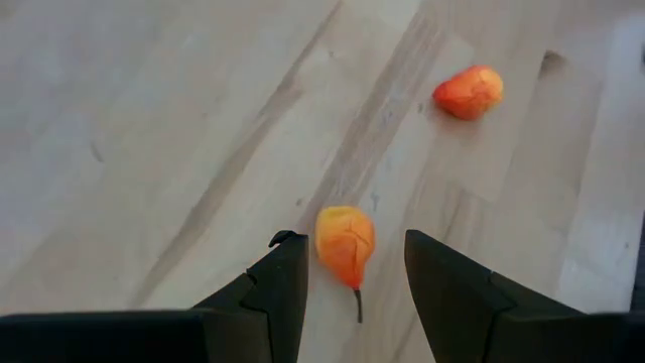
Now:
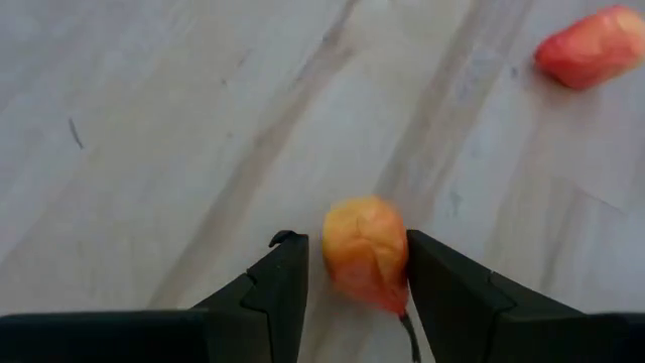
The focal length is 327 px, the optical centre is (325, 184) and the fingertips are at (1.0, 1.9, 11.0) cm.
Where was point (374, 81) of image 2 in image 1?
[318, 114]
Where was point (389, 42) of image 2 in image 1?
[329, 86]
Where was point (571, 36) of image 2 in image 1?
[454, 84]
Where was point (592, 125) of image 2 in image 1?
[476, 145]
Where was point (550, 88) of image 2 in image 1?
[445, 118]
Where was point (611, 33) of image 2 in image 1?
[477, 83]
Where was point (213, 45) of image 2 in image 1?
[196, 88]
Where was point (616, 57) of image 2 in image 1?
[480, 99]
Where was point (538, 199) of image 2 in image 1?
[435, 197]
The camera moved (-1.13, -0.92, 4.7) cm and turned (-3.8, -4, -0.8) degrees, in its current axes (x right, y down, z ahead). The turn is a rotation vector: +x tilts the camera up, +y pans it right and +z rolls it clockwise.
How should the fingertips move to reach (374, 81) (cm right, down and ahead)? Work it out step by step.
Same point in image 1: (318, 114)
Lens distortion: small
Without the rotation = (318, 114) rotated by (3.8, 4, 0.8) degrees = (342, 91)
Shift in x = 342 - 374 = -32 px
Pixels from centre = 342 - 325 = 17 px
Depth = (focal length * move right - pixels from centre * move ahead) / shift = (327 * (-1.13) - 17 * 4.7) / (-32) = (-369.51 - 79.9) / (-32) = -449.41 / (-32) = 14.0 cm
Right of the camera = (x - centre x) * depth / focal length = (374 - 325) * 14.0 / 327 = 2.1 cm
Down from the camera = (y - centre y) * depth / focal length = (81 - 184) * 14.0 / 327 = -4.4 cm
Offset = (right, down, depth) - fingertips = (2.1, -4.4, 14.0) - (1.0, 1.9, 11.0) = (1.1, -6.3, 3.0) cm
Between the fingers? no
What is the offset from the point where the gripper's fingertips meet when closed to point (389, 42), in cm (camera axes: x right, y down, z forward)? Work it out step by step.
Same point in image 1: (329, 86)
Lens distortion: small
Without the rotation = (329, 86) rotated by (3.8, 4, 0.8) degrees = (354, 62)
Shift in x = 354 - 389 = -35 px
Pixels from centre = 354 - 325 = 29 px
Depth = (focal length * move right - pixels from centre * move ahead) / shift = (327 * (-1.13) - 29 * 4.7) / (-35) = (-369.51 - 136.3) / (-35) = -505.81 / (-35) = 14.5 cm
Right of the camera = (x - centre x) * depth / focal length = (389 - 325) * 14.5 / 327 = 2.8 cm
Down from the camera = (y - centre y) * depth / focal length = (42 - 184) * 14.5 / 327 = -6.3 cm
Offset = (right, down, depth) - fingertips = (2.8, -6.3, 14.5) - (1.0, 1.9, 11.0) = (1.8, -8.2, 3.5) cm
Between the fingers? no
